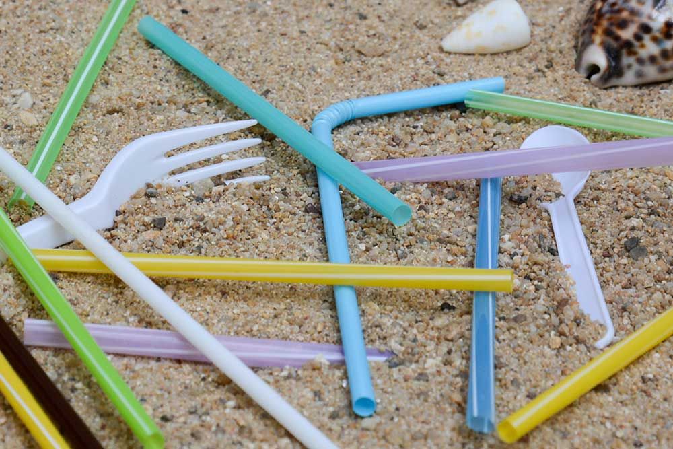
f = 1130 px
(1) Depth of the lavender straw at column 185, row 348 from the viewer? Reply in plain English.
Solution: The lavender straw at column 185, row 348 sits 34.7 centimetres from the camera.
(2) The green straw at column 277, row 121 width? Reply in plain English.
Solution: The green straw at column 277, row 121 measures 0.8 centimetres across.
(3) What's the camera depth reading for the white plastic fork? Reply in plain English.
Solution: Along the camera's viewing axis, the white plastic fork is 40.1 centimetres out.
(4) Teleop here, how wide is the blue bendy straw at column 338, row 225 so I can set the jaws? Reply in plain English.
Solution: Width-wise, the blue bendy straw at column 338, row 225 comes in at 0.7 centimetres.
(5) What is the distance between the camera and the green straw at column 277, row 121? Reply in plain English.
Solution: The green straw at column 277, row 121 has a depth from the camera of 41.5 centimetres.
